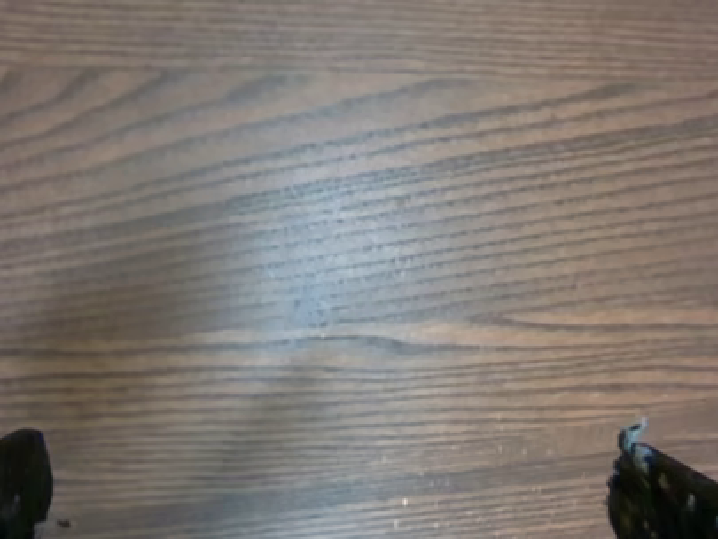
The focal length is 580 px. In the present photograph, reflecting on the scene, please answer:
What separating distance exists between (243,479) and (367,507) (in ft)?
0.195

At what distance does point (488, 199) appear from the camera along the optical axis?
0.291 m

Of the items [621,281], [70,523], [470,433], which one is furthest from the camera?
[621,281]

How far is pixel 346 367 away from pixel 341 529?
74mm

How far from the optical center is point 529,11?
11.92 inches

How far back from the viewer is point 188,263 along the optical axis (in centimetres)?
25.6

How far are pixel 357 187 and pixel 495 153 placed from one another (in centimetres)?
7.5

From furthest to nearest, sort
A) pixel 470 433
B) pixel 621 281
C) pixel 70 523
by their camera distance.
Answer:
pixel 621 281 > pixel 470 433 > pixel 70 523

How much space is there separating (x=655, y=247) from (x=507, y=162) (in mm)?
95

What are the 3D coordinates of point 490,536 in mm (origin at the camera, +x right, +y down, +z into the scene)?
(63, 130, 282)

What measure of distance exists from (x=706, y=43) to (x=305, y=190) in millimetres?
246

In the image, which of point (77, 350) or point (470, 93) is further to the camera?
point (470, 93)

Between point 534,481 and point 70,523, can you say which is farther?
point 534,481

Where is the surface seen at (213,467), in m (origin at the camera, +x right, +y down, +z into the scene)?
(-0.065, 0.088, 0.254)

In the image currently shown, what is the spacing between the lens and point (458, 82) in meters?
0.291

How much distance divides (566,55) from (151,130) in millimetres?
215

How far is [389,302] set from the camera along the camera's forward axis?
0.276 metres

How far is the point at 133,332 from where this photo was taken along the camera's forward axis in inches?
9.81

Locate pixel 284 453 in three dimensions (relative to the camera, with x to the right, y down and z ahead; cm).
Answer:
(-3.4, 8.3, 26.1)

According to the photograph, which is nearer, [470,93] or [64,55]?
[64,55]

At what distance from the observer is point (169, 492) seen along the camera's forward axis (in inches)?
9.80

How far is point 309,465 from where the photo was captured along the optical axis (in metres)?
0.264

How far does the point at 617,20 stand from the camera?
31.5 cm
